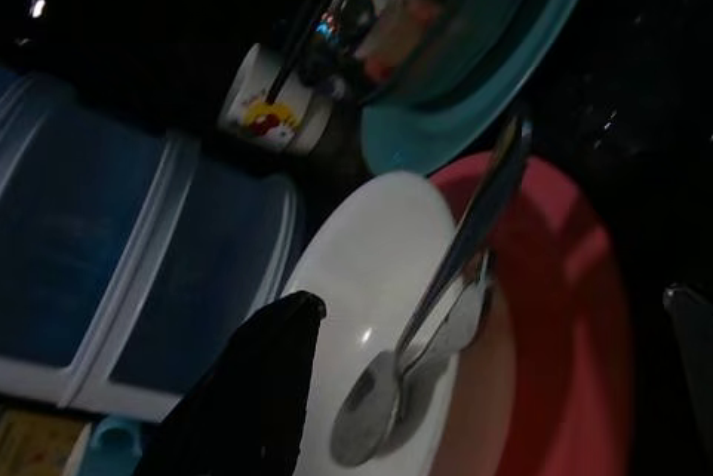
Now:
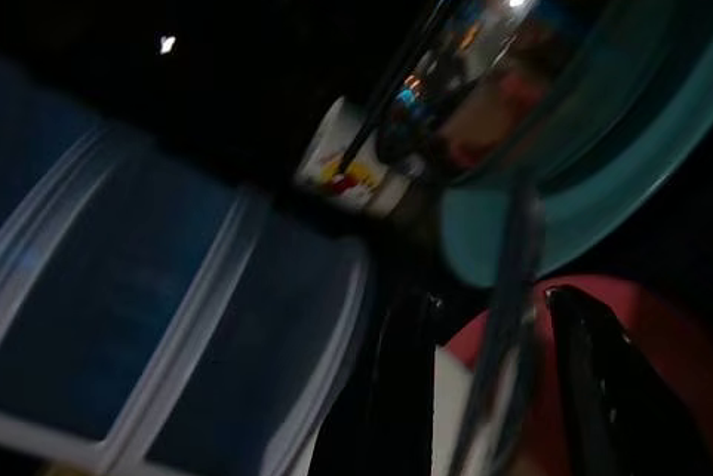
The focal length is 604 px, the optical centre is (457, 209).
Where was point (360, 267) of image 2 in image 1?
[289, 201]
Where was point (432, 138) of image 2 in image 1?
[349, 61]
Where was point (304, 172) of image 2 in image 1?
[228, 116]
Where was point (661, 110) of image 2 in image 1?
[530, 28]
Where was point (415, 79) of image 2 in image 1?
[330, 15]
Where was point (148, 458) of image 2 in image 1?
[113, 379]
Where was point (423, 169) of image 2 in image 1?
[344, 90]
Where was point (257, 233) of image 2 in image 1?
[191, 172]
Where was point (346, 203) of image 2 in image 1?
[270, 143]
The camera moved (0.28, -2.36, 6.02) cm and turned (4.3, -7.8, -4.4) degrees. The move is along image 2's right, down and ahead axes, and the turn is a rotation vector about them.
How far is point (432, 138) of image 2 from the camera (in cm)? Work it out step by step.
In image 1: (349, 61)
Lens distortion: small
Without the rotation = (349, 61) rotated by (-4.3, 7.8, 4.4) degrees = (443, 105)
Parallax in y = 105 - 138 = -33 px
Pixels from centre = 105 - 209 = -104 px
Depth = (focal length * move down - pixels from centre * move ahead) / parallax = (604 * (-2.36) - (-104) * 6.02) / (-33) = (-1425.44 - (-626.08)) / (-33) = -799.36 / (-33) = 24.2 cm
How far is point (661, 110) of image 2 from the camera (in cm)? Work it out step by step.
In image 1: (530, 28)
Lens distortion: small
Without the rotation = (530, 28) rotated by (-4.3, 7.8, 4.4) degrees = (625, 81)
Parallax in x = 625 - 661 = -36 px
Pixels from centre = 625 - 457 = 168 px
Depth = (focal length * move right - pixels from centre * move ahead) / parallax = (604 * 0.28 - 168 * 6.02) / (-36) = (169.12 - 1011.36) / (-36) = -842.24 / (-36) = 23.4 cm
